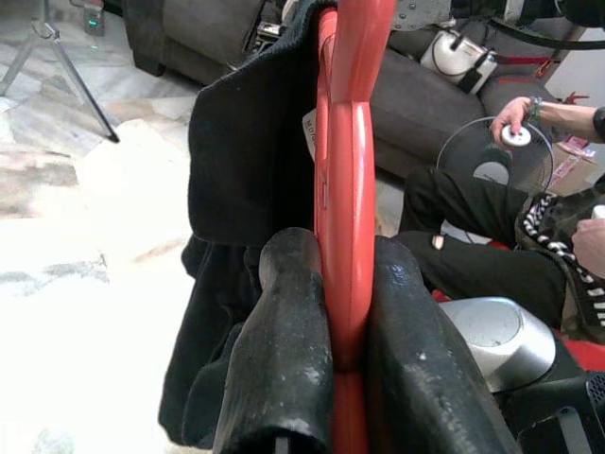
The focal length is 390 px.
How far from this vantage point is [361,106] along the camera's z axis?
0.223 ft

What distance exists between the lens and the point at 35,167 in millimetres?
1170

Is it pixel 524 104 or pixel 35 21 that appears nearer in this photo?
pixel 524 104

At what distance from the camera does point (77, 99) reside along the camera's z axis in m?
1.471

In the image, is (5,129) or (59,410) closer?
(59,410)

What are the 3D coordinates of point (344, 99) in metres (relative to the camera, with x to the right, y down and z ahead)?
(0.006, -0.023, 0.068)

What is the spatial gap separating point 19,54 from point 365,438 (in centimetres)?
163.9

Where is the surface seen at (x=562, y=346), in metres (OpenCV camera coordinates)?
(0.225, 0.105, 0.342)

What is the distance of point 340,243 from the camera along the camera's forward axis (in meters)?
0.065

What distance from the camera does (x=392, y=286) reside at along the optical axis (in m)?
0.068

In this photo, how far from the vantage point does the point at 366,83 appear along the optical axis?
66 mm

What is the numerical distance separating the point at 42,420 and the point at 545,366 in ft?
2.846

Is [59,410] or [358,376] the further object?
[59,410]

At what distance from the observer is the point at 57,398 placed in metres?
0.774

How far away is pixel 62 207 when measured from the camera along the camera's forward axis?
3.603 ft

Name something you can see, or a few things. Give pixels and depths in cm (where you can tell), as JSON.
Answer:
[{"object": "fan", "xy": [491, 160], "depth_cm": 122.1}, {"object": "seated person", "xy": [491, 247]}]

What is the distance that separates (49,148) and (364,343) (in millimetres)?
1485

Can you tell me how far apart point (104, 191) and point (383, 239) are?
1.291 m
